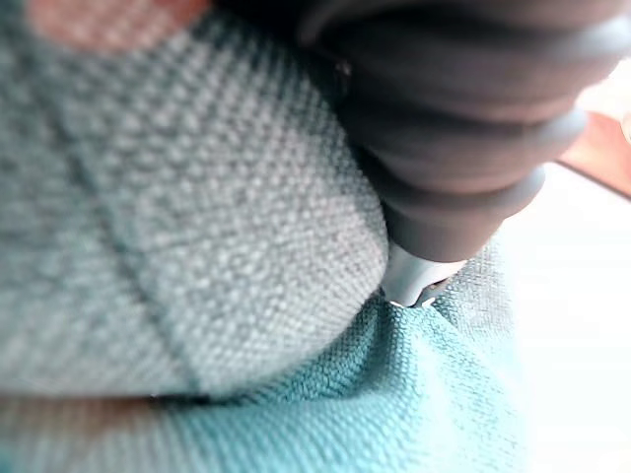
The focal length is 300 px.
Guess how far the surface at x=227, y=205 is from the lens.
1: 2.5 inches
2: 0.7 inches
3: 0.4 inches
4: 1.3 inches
1
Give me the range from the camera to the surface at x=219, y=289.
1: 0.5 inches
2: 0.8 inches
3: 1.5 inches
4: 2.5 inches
4
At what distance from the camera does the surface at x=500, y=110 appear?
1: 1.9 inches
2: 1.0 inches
1
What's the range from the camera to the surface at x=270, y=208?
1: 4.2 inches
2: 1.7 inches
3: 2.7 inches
3
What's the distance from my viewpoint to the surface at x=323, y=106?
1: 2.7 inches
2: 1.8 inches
1
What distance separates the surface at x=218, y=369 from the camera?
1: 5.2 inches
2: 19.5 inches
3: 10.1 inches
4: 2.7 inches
4
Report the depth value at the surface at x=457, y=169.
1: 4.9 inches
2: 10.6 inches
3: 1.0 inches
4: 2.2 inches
4
